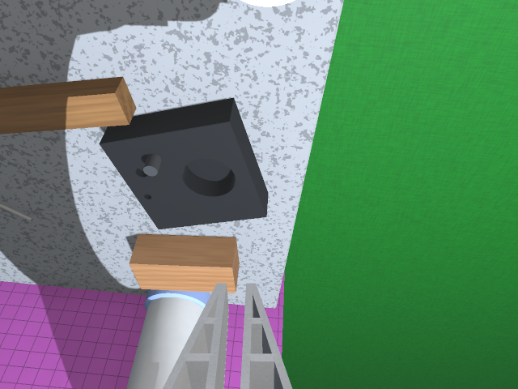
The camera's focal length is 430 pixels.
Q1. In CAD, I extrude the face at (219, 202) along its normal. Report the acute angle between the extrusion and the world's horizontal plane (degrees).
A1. 90°

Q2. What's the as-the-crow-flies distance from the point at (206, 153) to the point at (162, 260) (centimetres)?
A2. 16.8 cm

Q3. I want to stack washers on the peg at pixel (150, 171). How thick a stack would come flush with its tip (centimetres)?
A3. 1.4 cm

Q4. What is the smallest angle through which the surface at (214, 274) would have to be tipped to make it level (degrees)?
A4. 0°

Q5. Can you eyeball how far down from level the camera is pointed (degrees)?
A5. 42°

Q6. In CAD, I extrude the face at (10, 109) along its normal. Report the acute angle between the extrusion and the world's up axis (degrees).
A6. 0°

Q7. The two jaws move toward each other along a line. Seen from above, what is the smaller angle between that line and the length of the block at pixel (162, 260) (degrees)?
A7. 1°

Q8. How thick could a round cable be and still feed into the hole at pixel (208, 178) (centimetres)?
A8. 4.7 cm

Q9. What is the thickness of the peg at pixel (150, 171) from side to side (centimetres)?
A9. 1.2 cm

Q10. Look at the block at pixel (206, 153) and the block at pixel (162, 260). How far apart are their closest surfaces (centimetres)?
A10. 4.9 cm

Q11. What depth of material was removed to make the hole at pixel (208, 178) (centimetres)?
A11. 2.0 cm

